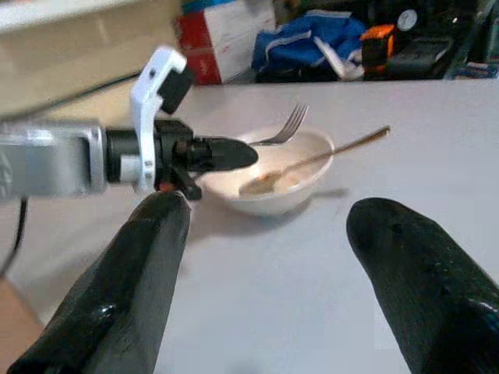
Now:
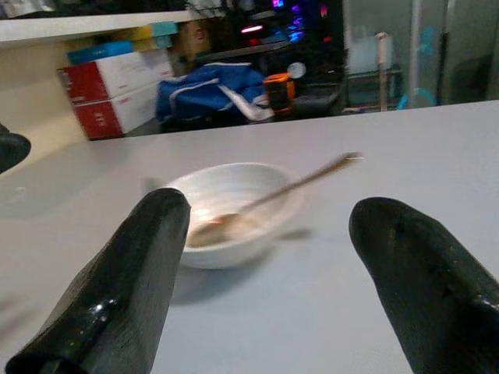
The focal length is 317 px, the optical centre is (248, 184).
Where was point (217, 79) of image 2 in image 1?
[311, 34]
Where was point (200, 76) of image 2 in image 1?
[296, 28]
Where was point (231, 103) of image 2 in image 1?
[323, 58]
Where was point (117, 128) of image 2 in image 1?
[217, 76]
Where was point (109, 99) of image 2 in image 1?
[212, 48]
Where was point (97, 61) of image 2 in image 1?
[204, 11]
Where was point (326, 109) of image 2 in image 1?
[425, 70]
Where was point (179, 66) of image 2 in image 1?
[283, 12]
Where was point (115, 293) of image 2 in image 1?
on the gripper
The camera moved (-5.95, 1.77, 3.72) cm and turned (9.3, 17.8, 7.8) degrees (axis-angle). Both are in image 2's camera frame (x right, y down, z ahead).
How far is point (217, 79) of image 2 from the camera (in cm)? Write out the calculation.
In image 1: (311, 34)
Lens distortion: small
With the camera's turn undone = (311, 34) rotated by (-9.3, -17.8, -7.8) degrees = (195, 93)
Disparity in x = 195 - 217 = -22 px
Pixels from centre = 195 - 248 = -53 px
Depth = (focal length · move right - pixels from centre · move ahead) / disparity = (317 · (-5.95) - (-53) · 3.72) / (-22) = (-1886.15 - (-197.16)) / (-22) = -1688.99 / (-22) = 76.8 cm
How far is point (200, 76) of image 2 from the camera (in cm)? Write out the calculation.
In image 1: (296, 28)
Lens distortion: small
With the camera's turn undone = (296, 28) rotated by (-9.3, -17.8, -7.8) degrees = (180, 88)
Disparity in x = 180 - 200 = -20 px
Pixels from centre = 180 - 248 = -68 px
Depth = (focal length · move right - pixels from centre · move ahead) / disparity = (317 · (-5.95) - (-68) · 3.72) / (-20) = (-1886.15 - (-252.96)) / (-20) = -1633.19 / (-20) = 81.7 cm
